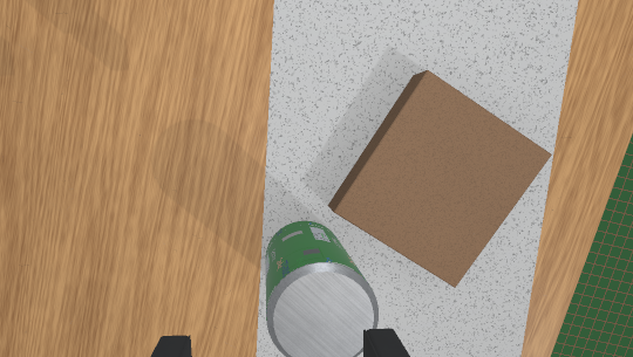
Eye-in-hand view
The vector from the surface at 627,104 to the box near 438,178 has a length of 0.179 m.
The box near 438,178 lies at roughly 0.331 m from the camera.
The distance between the lens and the can near 315,297 is 0.234 m.
The distance from the camera to the surface at 72,148 is 0.321 m.
Measured from the camera, the surface at 237,52 is 0.331 m away.
The distance from the camera to the surface at 175,112 comes out to 0.330 m.
